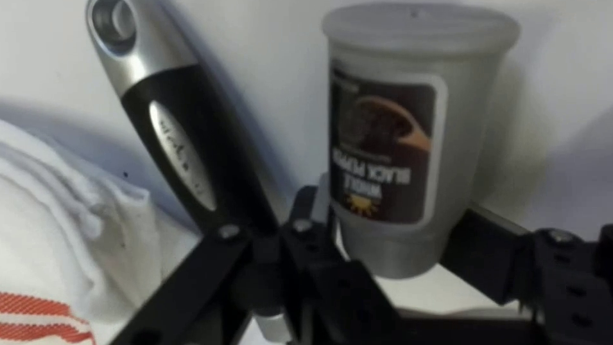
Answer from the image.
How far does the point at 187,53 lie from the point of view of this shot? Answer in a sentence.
The z-distance from the camera to the point at 187,53 is 14.7 cm.
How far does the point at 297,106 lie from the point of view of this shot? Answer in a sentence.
The z-distance from the camera to the point at 297,106 is 15.7 cm.
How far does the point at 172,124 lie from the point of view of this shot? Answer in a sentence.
The z-distance from the camera to the point at 172,124 is 14.6 cm.
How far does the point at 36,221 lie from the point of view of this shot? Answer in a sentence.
The z-distance from the camera to the point at 36,221 is 16.5 cm.
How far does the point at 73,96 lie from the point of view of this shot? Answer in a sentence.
The z-distance from the camera to the point at 73,96 is 17.7 cm.
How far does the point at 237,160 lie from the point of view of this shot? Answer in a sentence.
The z-distance from the camera to the point at 237,160 is 15.5 cm.
